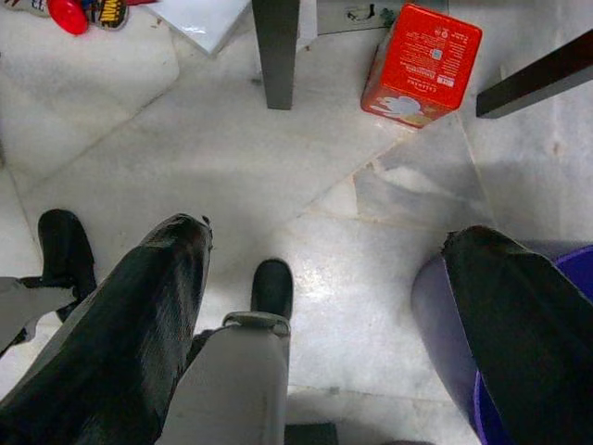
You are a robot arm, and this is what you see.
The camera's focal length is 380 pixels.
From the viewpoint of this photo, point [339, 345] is 64.7 cm away.
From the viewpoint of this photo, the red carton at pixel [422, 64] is 50.6 cm away.
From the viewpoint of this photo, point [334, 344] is 64.7 cm away.
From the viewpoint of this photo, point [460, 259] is 9.2 cm away.
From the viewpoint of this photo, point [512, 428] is 7.5 cm away.
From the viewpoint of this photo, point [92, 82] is 61.4 cm away.
